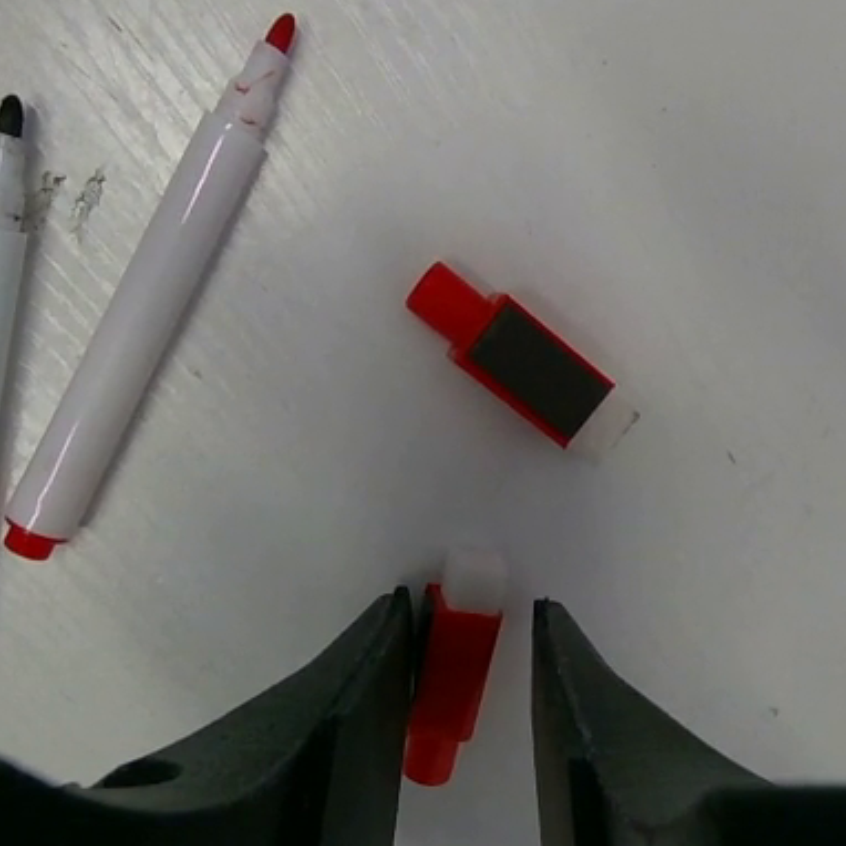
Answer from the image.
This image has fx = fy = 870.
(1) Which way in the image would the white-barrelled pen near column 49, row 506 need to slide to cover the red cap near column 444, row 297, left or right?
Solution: right
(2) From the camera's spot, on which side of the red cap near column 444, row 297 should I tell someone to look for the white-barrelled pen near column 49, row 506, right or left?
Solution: left
